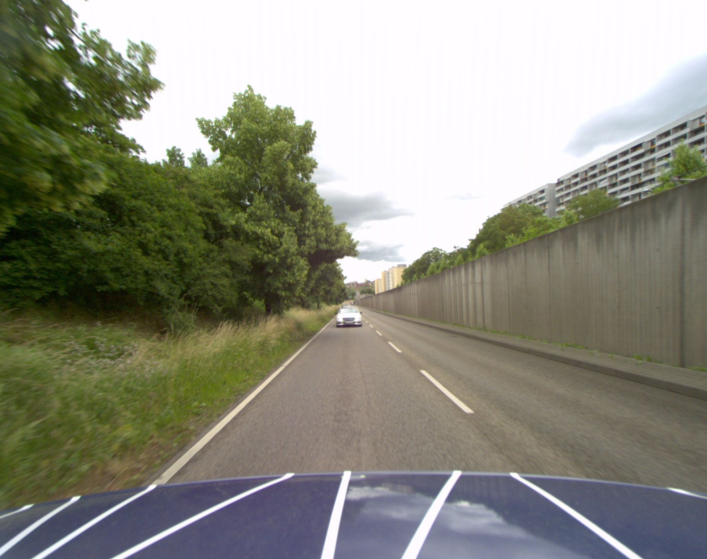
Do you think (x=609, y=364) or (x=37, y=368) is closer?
(x=37, y=368)

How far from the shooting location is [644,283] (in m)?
6.75

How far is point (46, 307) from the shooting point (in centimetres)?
691

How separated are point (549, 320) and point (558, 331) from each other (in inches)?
19.5

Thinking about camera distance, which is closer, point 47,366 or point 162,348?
point 47,366

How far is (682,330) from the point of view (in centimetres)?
595

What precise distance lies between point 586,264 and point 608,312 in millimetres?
1346

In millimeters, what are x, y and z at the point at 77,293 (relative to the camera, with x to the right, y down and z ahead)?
(-6119, 328, 7081)

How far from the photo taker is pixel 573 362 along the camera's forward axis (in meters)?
7.51

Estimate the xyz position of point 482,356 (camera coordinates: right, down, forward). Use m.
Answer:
(3.88, 2.33, 9.65)

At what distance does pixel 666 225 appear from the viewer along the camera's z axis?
629cm

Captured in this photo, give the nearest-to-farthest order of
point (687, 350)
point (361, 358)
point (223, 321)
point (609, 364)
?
1. point (687, 350)
2. point (609, 364)
3. point (361, 358)
4. point (223, 321)

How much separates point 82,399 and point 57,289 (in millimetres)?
3940

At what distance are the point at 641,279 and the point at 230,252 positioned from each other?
11380 mm

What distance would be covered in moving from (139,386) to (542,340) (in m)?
10.7

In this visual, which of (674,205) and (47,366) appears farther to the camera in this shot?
(674,205)

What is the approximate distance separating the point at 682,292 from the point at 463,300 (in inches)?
444

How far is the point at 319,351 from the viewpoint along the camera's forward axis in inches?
466

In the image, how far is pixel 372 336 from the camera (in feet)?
54.5

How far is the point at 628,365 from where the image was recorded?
22.1ft

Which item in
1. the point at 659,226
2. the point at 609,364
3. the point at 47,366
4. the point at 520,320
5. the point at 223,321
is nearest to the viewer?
the point at 47,366

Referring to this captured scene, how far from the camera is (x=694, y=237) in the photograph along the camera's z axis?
5795 mm

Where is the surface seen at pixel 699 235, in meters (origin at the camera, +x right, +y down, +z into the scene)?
(5.87, -0.73, 5.71)
